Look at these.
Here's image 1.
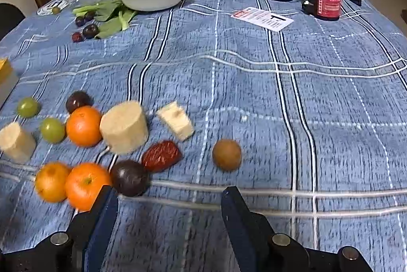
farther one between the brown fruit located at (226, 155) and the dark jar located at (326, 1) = dark jar
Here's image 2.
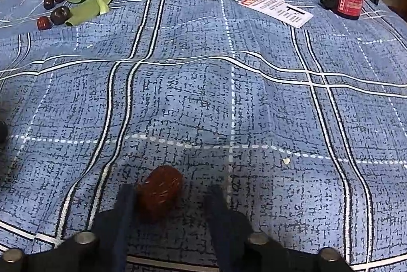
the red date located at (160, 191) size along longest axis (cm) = 3.0
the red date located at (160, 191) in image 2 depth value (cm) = 11.8
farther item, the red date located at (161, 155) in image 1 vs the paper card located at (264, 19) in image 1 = paper card
